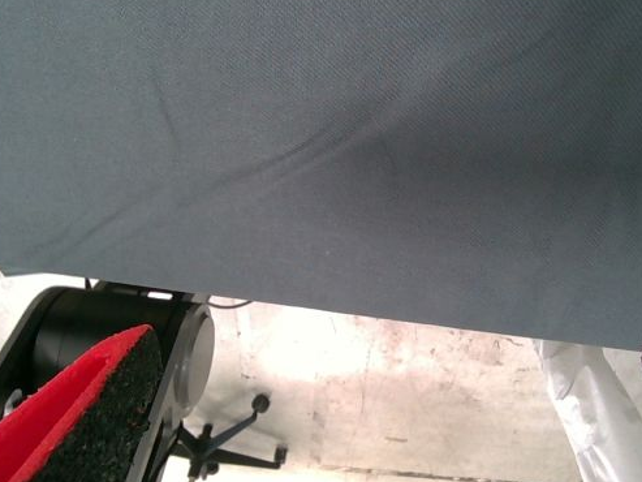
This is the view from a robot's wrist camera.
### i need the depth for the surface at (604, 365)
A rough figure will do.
About 1.06m from the camera.

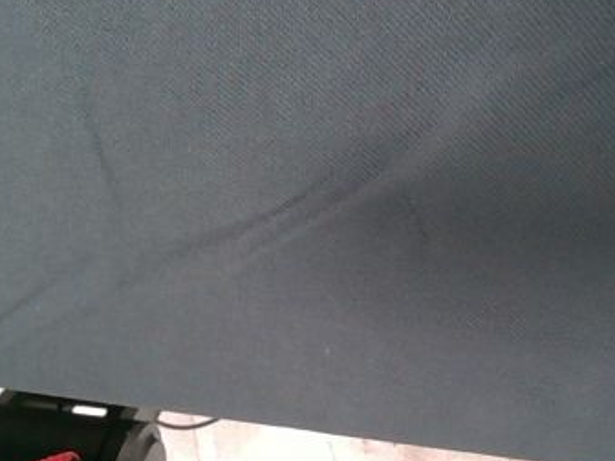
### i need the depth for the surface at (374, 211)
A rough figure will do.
About 0.18m from the camera.

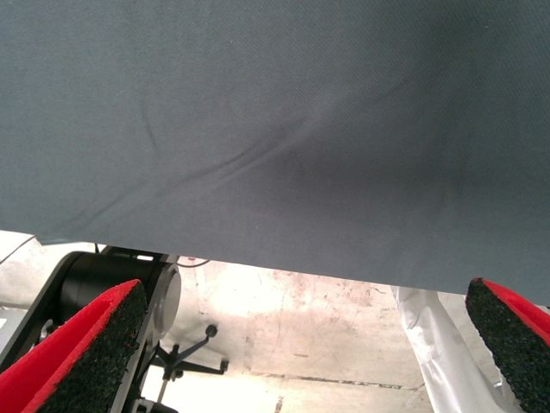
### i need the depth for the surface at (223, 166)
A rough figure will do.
About 0.18m from the camera.

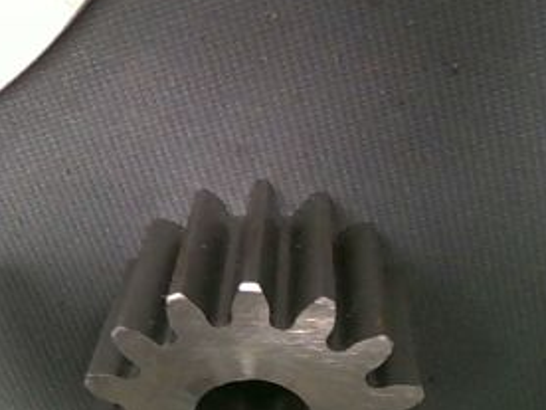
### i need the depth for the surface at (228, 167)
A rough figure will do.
About 0.11m from the camera.

